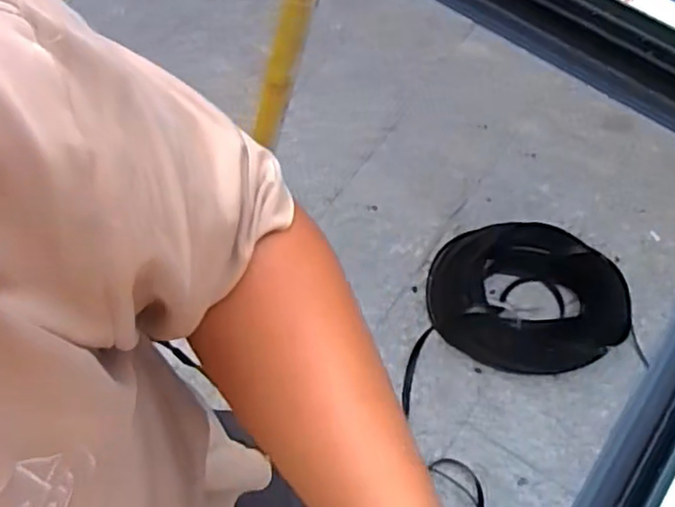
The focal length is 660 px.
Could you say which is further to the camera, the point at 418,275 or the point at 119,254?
the point at 418,275

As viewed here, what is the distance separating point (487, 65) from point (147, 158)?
1.867 metres

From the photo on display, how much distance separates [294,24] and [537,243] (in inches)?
31.35

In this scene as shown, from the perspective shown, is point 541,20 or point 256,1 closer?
point 541,20

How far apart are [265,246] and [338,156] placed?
1.486 metres

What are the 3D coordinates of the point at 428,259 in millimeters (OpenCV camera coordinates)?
(235, 15, 1708)

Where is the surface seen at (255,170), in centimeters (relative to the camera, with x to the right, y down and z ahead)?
(-4.4, -4.5, 35.7)

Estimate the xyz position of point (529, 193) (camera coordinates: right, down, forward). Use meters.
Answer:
(0.524, -0.165, 1.798)

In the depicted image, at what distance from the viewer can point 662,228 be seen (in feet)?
5.788

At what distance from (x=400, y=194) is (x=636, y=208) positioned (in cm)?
65.0

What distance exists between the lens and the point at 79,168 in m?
0.192

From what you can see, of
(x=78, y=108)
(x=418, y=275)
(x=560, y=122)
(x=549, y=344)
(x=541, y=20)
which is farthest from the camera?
(x=560, y=122)

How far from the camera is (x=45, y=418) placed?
221 millimetres

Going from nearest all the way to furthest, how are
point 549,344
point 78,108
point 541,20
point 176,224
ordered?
point 78,108 < point 176,224 < point 541,20 < point 549,344

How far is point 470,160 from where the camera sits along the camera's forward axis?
1824 mm

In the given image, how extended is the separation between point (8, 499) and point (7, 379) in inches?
2.00

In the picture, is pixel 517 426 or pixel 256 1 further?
pixel 256 1

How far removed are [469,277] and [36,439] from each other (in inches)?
54.76

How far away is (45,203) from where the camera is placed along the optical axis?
18.9 centimetres

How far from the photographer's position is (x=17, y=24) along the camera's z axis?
7.24 inches

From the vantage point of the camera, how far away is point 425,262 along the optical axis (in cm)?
170.6

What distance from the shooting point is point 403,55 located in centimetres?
198.7

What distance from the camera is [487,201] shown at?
1.788 m
